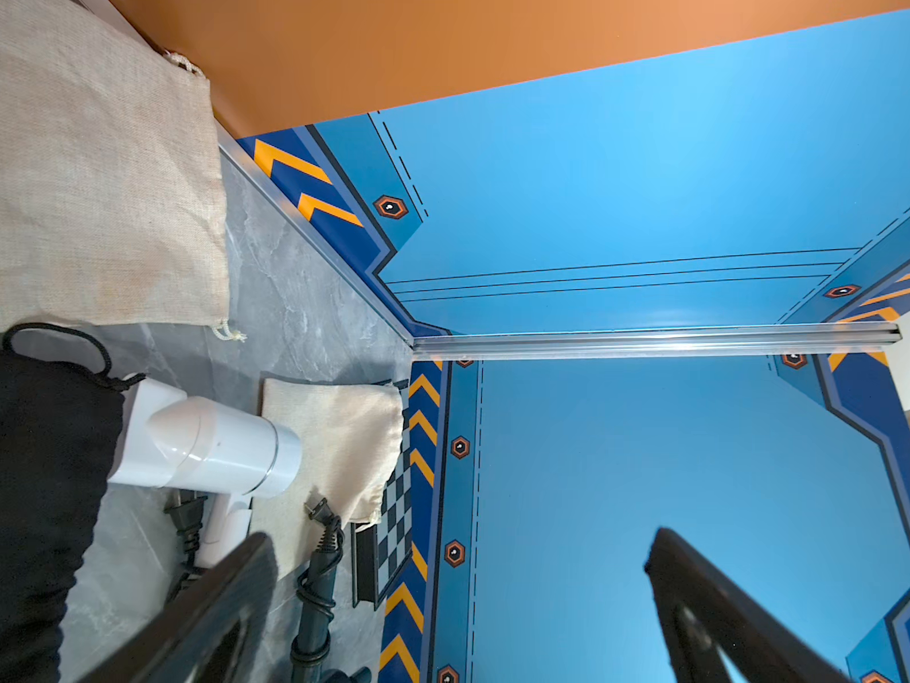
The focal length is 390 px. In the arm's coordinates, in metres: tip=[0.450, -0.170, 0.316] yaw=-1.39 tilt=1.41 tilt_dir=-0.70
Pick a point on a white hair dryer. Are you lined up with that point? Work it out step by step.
White hair dryer: pixel (211, 442)
Where the gripper would land if lowered straight down: left of the picture
Offset right in the picture ≈ 0.153 m
Offset up in the picture ≈ 0.015 m
Picture right, in the arm's axes = (cos(yaw), sin(yaw)) = (cos(-1.39), sin(-1.39)) = (0.180, -0.984)
Picture up, in the arm's axes = (-sin(yaw), cos(yaw)) = (0.984, 0.180)
Move = offset right × picture right + offset up × picture up = 0.153 × (0.180, -0.984) + 0.015 × (0.984, 0.180) = (0.042, -0.148) m
New position = tip + move = (0.450, -0.170) + (0.042, -0.148) = (0.492, -0.318) m
Distance to move = √(0.042² + (-0.148)²) = 0.154 m
Lined up (within 0.02 m)? 0.154 ≥ 0.02, so no
